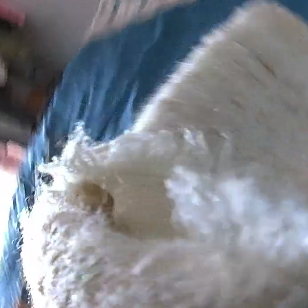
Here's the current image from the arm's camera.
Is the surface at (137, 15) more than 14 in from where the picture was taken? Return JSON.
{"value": true}

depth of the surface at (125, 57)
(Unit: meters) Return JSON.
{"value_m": 0.683}

